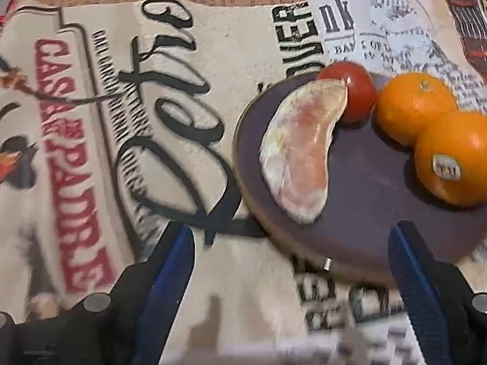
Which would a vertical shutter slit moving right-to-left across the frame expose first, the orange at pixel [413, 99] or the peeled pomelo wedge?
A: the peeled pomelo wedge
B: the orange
B
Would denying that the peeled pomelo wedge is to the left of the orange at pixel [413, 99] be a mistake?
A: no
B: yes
B
